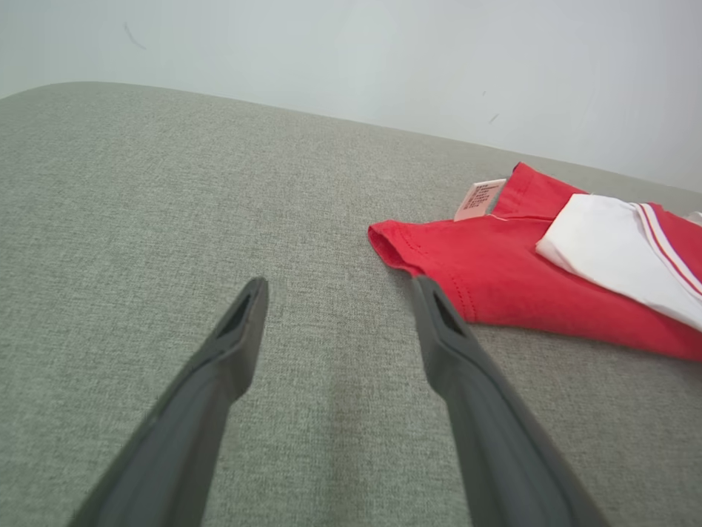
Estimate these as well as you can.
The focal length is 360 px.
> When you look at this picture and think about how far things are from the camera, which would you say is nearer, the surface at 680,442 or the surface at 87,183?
the surface at 680,442
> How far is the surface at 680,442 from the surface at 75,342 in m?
around 0.290 m
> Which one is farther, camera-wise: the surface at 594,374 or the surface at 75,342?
the surface at 594,374
